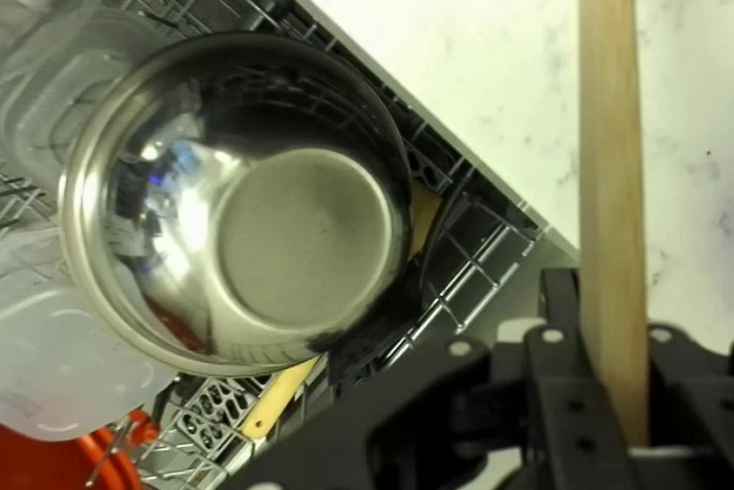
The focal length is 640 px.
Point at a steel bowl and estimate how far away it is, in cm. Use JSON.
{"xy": [234, 191], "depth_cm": 42.0}
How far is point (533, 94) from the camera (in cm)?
22.6
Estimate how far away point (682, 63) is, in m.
0.236
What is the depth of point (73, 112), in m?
0.454
